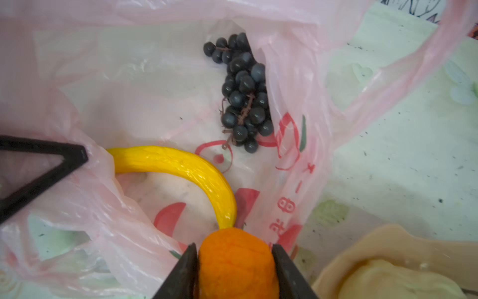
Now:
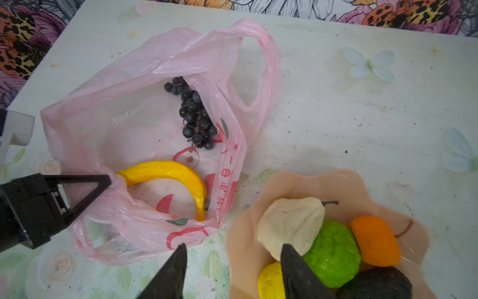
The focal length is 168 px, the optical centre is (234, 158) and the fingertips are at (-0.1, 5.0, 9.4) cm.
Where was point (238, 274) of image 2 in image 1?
out of view
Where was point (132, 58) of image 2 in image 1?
out of view
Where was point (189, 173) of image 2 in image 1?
[218, 181]
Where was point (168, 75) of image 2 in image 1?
[249, 10]
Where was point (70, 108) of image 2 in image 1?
[48, 9]
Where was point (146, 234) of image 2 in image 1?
[133, 269]
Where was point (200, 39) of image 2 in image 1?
out of view
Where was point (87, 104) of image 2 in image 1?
[82, 15]
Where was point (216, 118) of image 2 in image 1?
[290, 112]
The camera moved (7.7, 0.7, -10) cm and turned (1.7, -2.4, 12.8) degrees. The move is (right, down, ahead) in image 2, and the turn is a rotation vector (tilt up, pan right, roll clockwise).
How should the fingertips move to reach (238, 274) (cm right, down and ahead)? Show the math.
Match in image 1: out of view, so can't triangulate
Depth ~ 21.4 cm
Right of the camera ~ 0.6 cm
Down from the camera ~ 13.8 cm
From the fingertips = (right, down, depth) - fingertips = (0.6, 13.8, 21.4) - (-0.1, 5.0, 9.4) = (0.7, 8.8, 12.0) cm
Between the fingers? no
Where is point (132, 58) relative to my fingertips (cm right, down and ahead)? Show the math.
Match in image 1: out of view, so can't triangulate
Depth ~ 22.8 cm
Right of the camera ~ -13.8 cm
Down from the camera ~ -12.7 cm
From the fingertips = (right, down, depth) - fingertips = (-13.8, -12.7, 22.8) - (-0.1, 5.0, 9.4) = (-13.7, -17.7, 13.4) cm
Between the fingers? no
